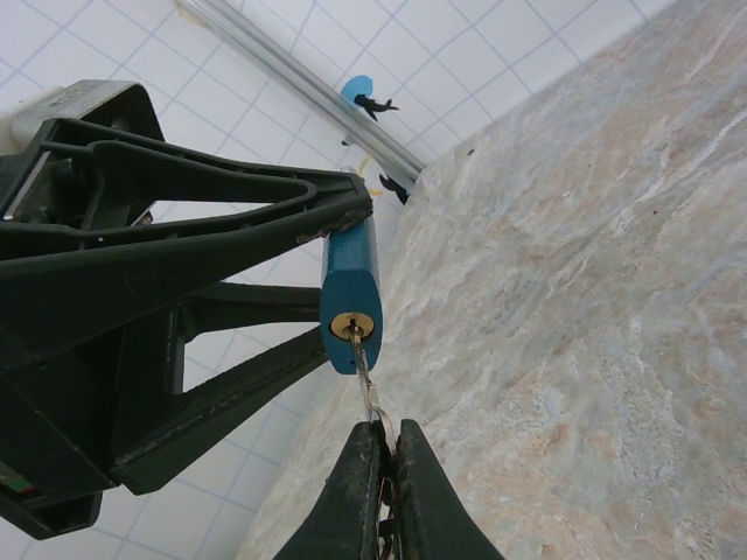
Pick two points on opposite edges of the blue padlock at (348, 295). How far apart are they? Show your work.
True span ≈ 1.3 cm
Endpoints: (321, 295), (379, 295)
Apparent span = 379 - 321 = 58 px
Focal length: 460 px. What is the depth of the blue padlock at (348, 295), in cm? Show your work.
Distance = focal length × true span / apparent span = 460 × 1.3 / 58 = 10.3 cm
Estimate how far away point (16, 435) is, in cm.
9.1
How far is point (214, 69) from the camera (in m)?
0.690
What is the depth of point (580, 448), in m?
0.252
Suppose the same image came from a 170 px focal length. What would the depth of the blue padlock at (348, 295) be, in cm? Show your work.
Distance = focal length × true span / apparent span = 170 × 1.3 / 58 = 3.8 cm
